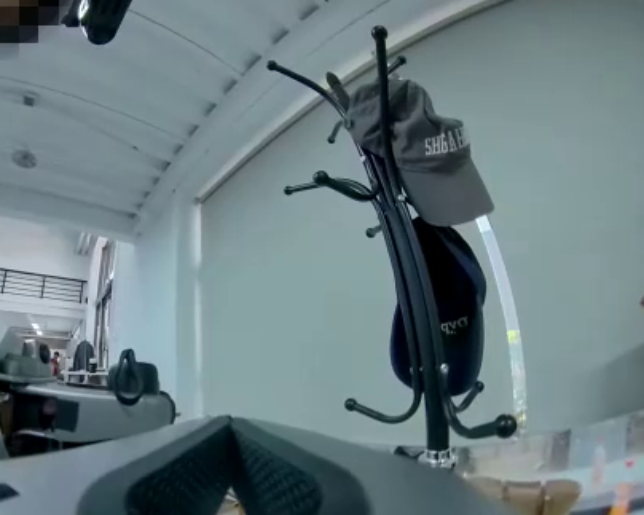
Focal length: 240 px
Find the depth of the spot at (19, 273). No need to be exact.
2.4m
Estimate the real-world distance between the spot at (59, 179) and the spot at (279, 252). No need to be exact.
2.4m
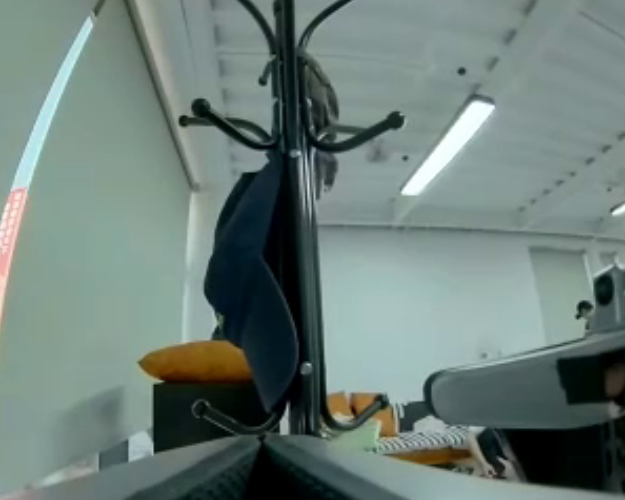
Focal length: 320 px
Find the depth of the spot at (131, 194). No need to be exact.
1.2m
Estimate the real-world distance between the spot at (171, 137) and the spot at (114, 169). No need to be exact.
0.9m
